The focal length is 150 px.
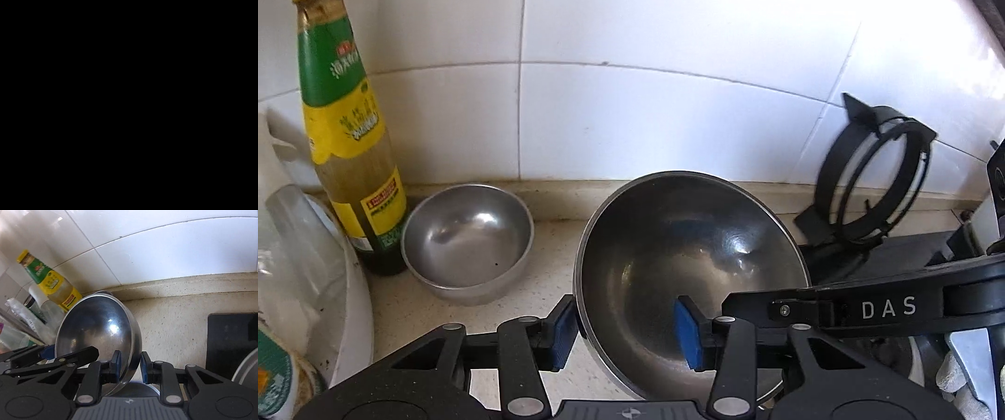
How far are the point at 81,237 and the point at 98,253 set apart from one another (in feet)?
0.172

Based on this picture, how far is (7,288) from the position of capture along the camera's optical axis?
0.445m

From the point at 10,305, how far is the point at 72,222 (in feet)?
0.850

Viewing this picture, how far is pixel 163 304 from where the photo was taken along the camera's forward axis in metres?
0.340

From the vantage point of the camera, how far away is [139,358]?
0.124 m

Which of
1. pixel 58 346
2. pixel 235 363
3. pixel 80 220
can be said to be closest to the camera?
pixel 58 346

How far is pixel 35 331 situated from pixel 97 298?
0.310 m

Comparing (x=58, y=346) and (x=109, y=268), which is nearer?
(x=58, y=346)

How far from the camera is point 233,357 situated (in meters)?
0.204

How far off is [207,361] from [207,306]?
4.63 inches

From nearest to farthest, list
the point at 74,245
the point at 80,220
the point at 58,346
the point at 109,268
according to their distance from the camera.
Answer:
the point at 58,346 → the point at 80,220 → the point at 74,245 → the point at 109,268

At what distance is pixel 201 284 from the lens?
0.950 ft

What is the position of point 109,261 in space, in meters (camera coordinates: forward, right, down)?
(0.318, -0.042, -0.119)

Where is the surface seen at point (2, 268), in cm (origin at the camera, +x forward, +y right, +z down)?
(26.1, -31.3, -11.8)

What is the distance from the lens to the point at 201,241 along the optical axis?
0.728 ft

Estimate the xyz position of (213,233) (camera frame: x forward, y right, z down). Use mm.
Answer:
(199, 145, -141)

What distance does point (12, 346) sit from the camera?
0.892 ft

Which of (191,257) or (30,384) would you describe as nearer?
(30,384)

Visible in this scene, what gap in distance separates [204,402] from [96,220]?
0.295m

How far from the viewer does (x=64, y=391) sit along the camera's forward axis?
6.0 centimetres

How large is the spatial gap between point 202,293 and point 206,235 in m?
0.135

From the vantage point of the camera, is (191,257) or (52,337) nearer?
(191,257)

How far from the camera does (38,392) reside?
0.050 meters
